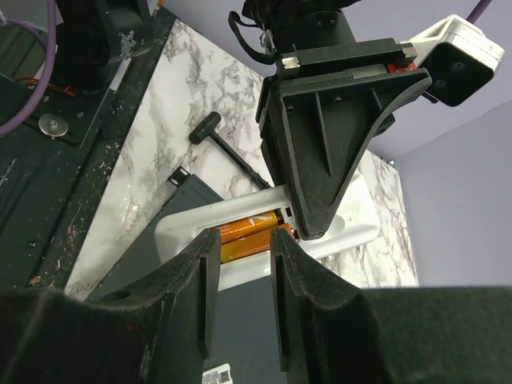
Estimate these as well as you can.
Measure how far the orange battery at [257, 243] is from the gripper's fingertips. (Unit: cm) Approx. 2.9 cm.
